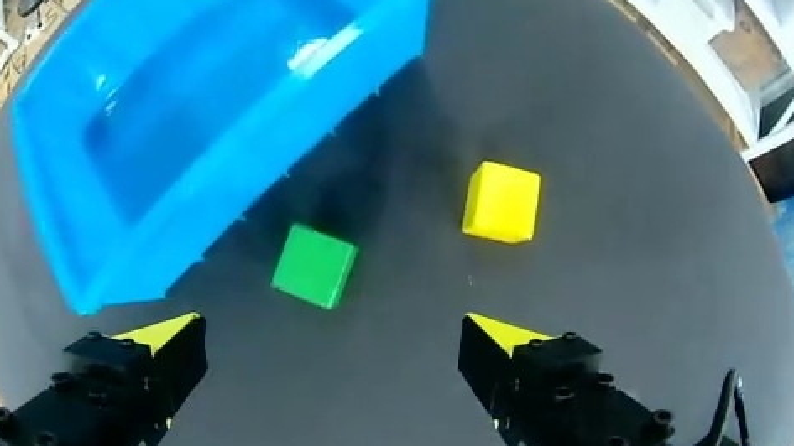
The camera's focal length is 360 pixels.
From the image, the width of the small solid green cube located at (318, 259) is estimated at 0.03m.
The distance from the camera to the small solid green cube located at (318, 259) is 0.16m.
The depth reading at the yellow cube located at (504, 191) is 0.14m.
